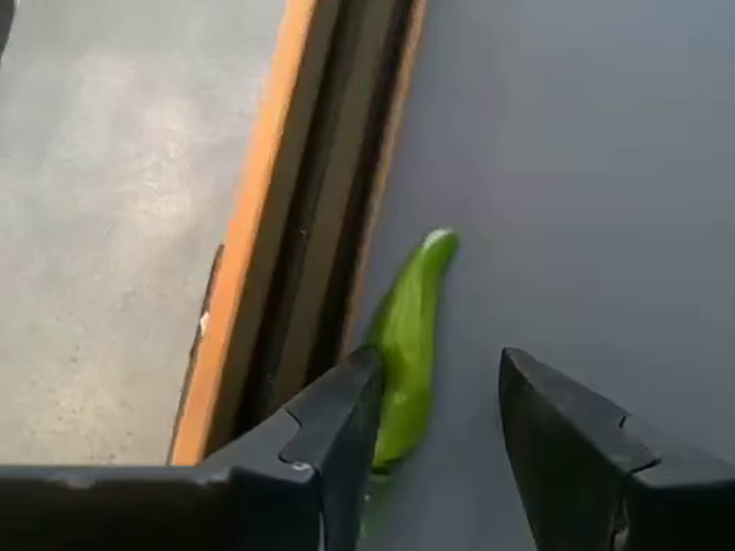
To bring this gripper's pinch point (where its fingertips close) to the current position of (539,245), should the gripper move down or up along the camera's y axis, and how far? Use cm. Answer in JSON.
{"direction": "up", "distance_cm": 2.7}

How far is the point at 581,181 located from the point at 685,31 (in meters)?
0.044

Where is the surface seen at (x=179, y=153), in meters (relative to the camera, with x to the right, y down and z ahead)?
(-0.414, -0.269, 1.126)

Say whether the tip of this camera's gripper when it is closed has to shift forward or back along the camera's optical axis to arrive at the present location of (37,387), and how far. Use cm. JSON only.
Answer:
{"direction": "forward", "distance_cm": 99.6}

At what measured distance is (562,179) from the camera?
114 millimetres

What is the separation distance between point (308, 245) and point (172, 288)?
1040 millimetres

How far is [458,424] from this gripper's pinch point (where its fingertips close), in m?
0.014

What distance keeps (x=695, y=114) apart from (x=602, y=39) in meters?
0.029

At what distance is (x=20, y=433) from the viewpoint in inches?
43.09

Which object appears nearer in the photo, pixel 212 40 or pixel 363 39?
pixel 363 39

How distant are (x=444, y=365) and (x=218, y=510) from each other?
3.22 inches

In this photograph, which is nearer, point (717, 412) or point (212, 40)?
point (717, 412)

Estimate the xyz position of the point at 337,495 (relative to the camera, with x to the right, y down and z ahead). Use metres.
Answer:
(-0.004, 0.030, 0.068)

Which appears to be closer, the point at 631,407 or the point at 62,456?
the point at 631,407

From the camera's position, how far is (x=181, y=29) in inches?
46.83

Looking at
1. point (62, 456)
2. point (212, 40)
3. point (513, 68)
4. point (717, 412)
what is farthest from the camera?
point (212, 40)

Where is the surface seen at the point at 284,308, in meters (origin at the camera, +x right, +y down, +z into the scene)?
(-0.018, 0.007, 0.107)

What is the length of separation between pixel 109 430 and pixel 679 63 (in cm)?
117.2

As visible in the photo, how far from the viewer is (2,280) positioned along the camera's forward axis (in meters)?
1.177

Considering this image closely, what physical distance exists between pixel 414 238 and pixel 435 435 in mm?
46

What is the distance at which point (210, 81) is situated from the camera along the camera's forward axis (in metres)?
1.145

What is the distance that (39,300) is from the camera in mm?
1143

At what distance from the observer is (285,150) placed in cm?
11.1

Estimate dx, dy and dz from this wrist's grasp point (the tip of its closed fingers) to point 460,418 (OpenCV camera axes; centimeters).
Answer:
(0.4, 1.2, 0.2)

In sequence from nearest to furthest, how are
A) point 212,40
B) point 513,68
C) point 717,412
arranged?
point 717,412, point 513,68, point 212,40

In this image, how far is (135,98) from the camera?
118.2cm

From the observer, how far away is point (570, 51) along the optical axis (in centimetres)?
11.8
